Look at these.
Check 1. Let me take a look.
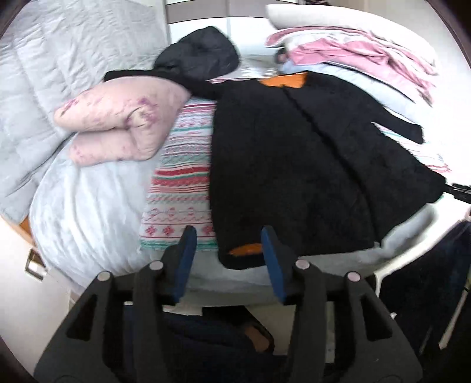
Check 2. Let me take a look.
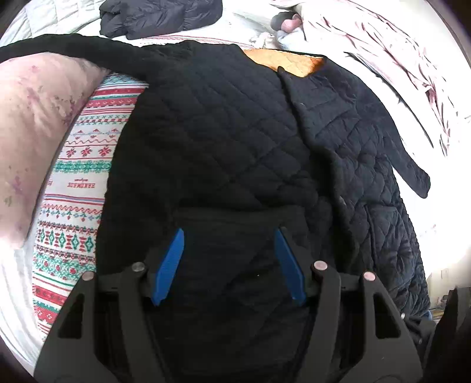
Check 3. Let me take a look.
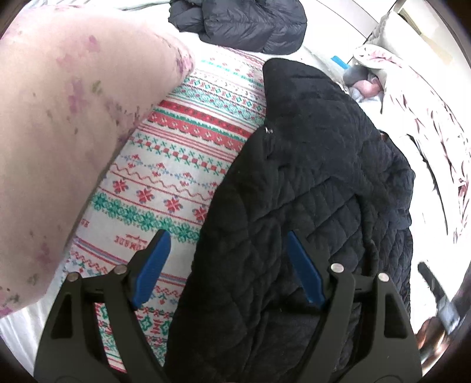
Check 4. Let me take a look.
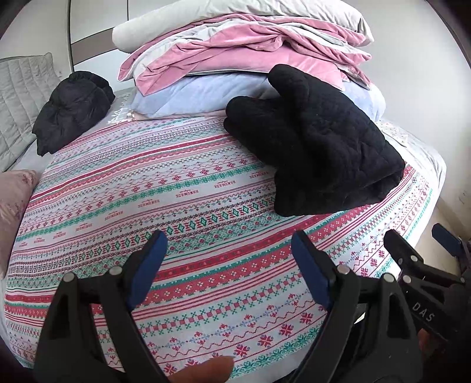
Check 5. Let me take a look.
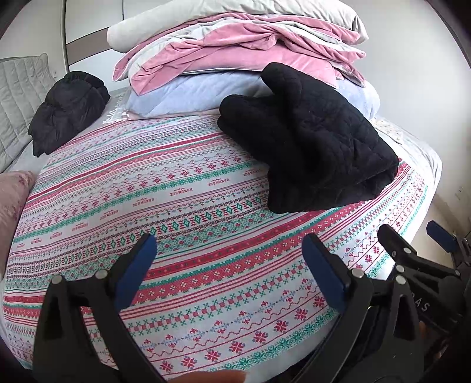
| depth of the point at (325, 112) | 0.23 metres. |
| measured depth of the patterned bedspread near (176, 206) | 0.27 metres. |
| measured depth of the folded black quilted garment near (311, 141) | 0.21 metres. |
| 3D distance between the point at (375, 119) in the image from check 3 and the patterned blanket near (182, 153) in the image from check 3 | 0.46 metres. |
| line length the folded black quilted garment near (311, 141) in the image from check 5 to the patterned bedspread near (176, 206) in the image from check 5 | 0.21 metres. |
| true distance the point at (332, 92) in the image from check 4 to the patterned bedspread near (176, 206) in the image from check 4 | 0.34 metres. |
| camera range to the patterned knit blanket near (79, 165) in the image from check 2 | 0.17 metres. |
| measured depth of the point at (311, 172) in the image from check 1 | 0.30 metres. |
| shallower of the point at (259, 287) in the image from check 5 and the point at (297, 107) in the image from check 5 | The point at (259, 287) in the image from check 5. |
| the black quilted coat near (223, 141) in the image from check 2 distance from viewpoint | 0.20 metres. |
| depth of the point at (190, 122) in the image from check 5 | 0.48 metres. |
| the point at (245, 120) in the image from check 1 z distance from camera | 0.43 metres. |
